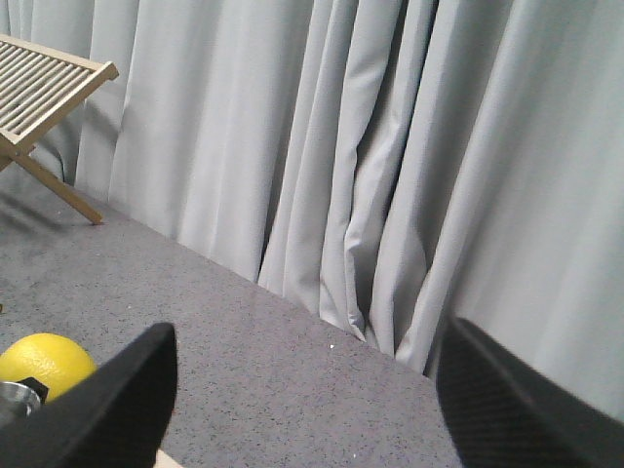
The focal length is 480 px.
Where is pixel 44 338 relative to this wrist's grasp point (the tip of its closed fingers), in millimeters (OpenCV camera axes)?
(-225, 63, 281)

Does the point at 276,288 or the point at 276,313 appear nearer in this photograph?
the point at 276,313

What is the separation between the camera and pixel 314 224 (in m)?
0.68

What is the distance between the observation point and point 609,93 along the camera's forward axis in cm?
49.0

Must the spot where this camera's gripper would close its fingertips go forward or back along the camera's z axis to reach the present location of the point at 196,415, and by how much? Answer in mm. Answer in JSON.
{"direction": "forward", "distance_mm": 353}

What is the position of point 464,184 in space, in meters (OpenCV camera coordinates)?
(0.171, -0.045, 0.548)

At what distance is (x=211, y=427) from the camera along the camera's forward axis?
0.46 m

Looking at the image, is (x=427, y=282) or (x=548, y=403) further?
(x=427, y=282)

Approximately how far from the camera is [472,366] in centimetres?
9.6

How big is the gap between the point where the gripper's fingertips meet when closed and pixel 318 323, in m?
0.58

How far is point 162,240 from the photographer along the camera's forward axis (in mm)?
845

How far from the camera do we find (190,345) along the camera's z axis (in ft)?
1.89

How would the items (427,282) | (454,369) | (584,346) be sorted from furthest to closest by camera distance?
(427,282), (584,346), (454,369)

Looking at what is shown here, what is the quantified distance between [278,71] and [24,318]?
1.483 feet

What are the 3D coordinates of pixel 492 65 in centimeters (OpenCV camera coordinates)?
(19.7, -17.5, 53.4)

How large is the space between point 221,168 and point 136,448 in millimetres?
703

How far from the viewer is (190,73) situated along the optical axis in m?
0.79

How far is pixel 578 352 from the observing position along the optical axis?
52.0 cm

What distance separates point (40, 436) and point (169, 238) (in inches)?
32.29

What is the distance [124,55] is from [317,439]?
2.364 feet

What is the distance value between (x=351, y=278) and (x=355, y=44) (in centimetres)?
29.9

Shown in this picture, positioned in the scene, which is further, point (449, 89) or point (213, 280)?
point (213, 280)

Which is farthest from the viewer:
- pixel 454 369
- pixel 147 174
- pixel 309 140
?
pixel 147 174

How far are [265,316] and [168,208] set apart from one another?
12.26 inches

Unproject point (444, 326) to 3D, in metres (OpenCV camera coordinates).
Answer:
(0.168, 0.134, 0.624)

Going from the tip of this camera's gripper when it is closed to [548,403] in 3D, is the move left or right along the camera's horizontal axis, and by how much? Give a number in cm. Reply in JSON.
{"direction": "right", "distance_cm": 3.7}

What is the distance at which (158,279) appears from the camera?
27.95 inches
